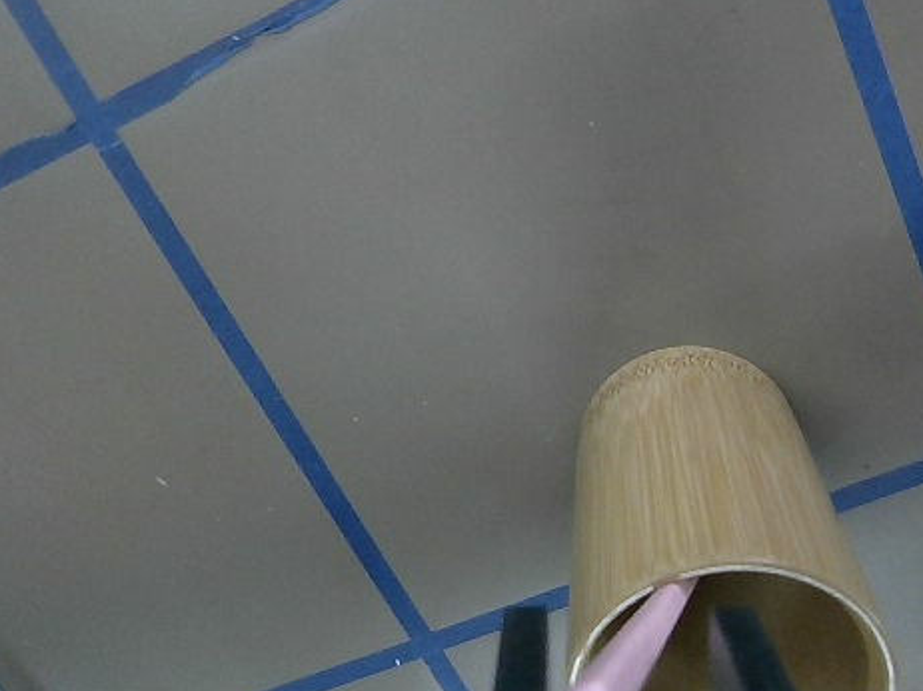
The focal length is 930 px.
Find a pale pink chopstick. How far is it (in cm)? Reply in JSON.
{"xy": [620, 670], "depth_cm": 17.8}
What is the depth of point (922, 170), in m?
0.302
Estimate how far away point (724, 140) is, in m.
0.302
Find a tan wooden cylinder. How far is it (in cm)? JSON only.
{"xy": [716, 472], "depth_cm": 25.0}
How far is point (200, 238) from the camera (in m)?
0.323
